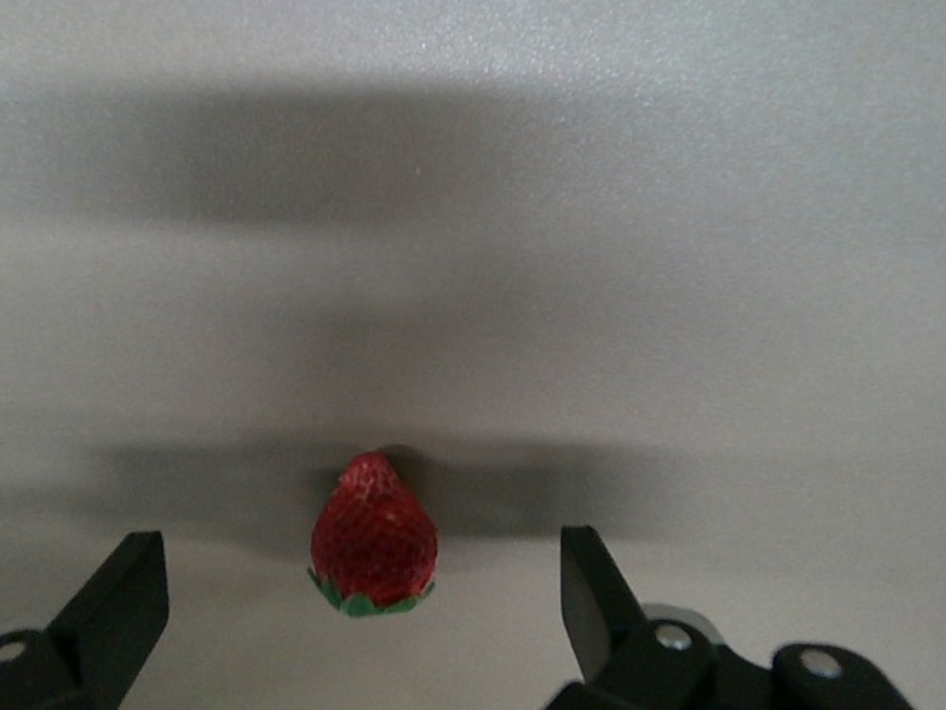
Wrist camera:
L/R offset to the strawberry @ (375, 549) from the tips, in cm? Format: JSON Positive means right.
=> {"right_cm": 0.3}
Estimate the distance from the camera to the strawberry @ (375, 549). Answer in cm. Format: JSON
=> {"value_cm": 15.7}
